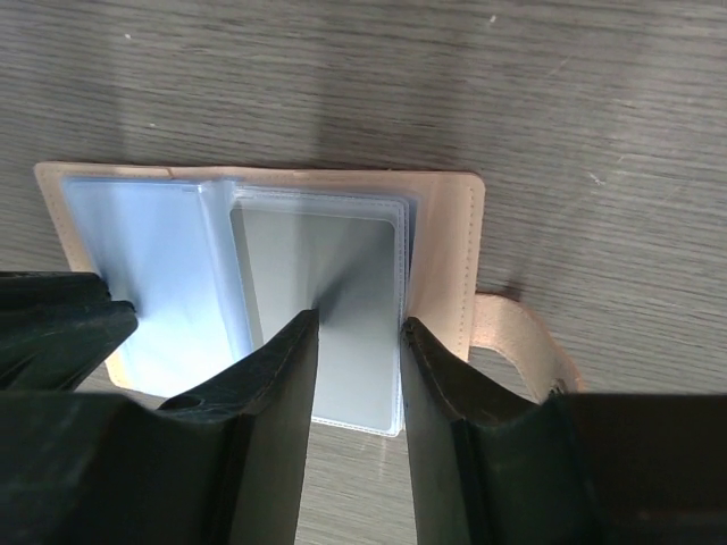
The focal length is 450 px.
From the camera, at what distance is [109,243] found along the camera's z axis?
0.525 ft

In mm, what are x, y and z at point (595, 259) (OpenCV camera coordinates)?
(71, -4, 136)

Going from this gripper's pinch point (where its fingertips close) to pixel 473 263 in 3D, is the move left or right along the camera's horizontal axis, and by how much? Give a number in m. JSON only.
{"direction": "right", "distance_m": 0.037}

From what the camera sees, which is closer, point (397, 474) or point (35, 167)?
point (35, 167)

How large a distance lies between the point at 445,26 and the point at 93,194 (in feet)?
0.418

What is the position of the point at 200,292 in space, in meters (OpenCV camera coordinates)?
(-0.060, 0.007, 0.161)

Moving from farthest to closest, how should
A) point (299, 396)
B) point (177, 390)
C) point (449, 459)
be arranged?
1. point (177, 390)
2. point (299, 396)
3. point (449, 459)

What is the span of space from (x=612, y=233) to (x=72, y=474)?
0.461ft

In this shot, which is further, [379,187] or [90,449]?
[379,187]

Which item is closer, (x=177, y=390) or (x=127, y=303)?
(x=127, y=303)

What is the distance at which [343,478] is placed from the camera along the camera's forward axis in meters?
0.209

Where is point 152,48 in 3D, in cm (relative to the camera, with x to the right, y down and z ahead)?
(-6.4, -6.8, 13.3)

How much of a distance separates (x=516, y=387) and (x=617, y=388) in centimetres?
3.4

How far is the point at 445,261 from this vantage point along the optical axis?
0.463 feet

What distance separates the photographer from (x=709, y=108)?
11.2 centimetres

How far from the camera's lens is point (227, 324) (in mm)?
165

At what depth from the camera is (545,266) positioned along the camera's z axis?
0.141 metres

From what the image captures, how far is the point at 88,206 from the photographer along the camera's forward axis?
0.512 ft

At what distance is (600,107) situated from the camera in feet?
0.384

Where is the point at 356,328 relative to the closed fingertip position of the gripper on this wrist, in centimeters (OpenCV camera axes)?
(0.0, 0.1, 0.3)

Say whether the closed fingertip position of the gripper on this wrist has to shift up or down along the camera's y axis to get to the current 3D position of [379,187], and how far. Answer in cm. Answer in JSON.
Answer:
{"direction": "up", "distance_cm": 4.4}

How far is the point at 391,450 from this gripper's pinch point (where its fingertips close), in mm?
76

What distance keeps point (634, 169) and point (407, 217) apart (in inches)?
2.53

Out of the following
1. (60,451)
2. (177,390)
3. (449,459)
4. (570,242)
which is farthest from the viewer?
(177,390)

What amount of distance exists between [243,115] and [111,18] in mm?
47

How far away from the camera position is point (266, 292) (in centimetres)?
15.6

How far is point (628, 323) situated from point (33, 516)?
0.158 metres
